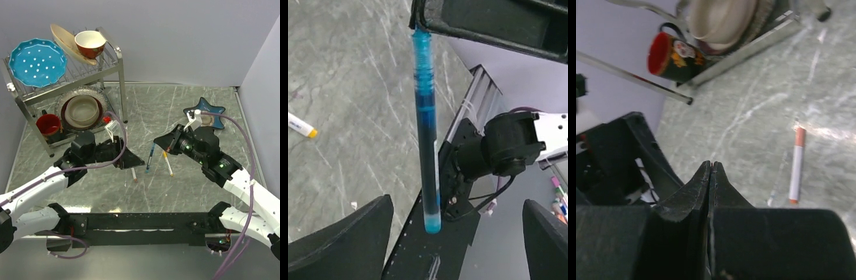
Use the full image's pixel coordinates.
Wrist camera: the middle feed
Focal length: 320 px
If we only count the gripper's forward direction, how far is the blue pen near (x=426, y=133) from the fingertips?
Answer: ~2.7 cm
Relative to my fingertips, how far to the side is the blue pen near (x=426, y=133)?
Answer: 1.5 cm left
